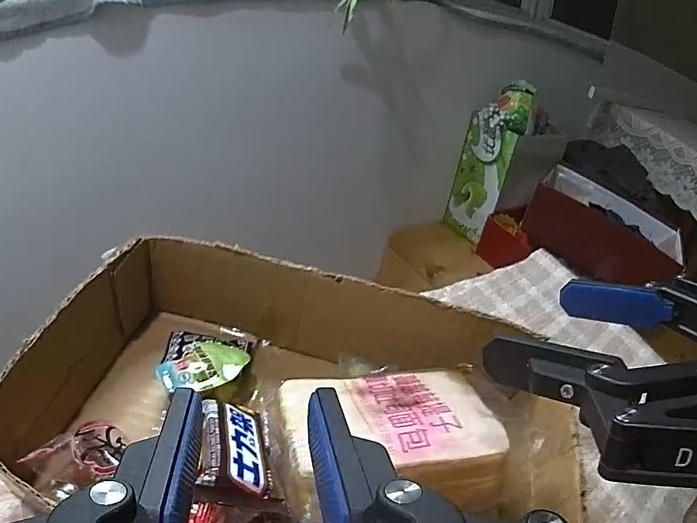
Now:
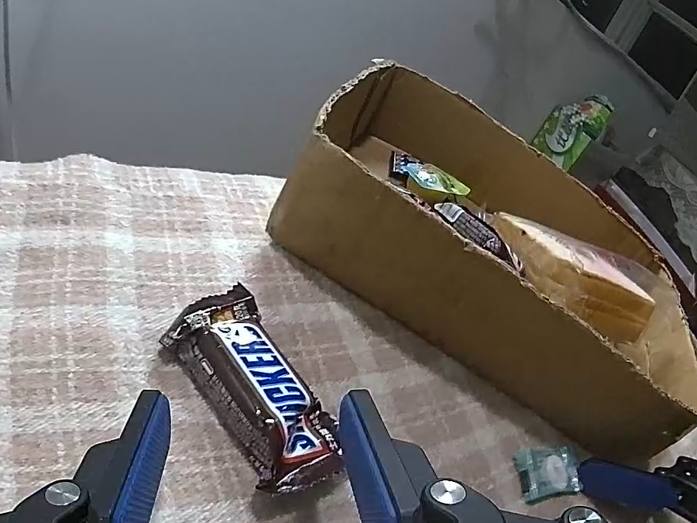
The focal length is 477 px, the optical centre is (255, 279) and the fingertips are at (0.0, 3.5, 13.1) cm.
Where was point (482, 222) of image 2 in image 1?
[238, 422]
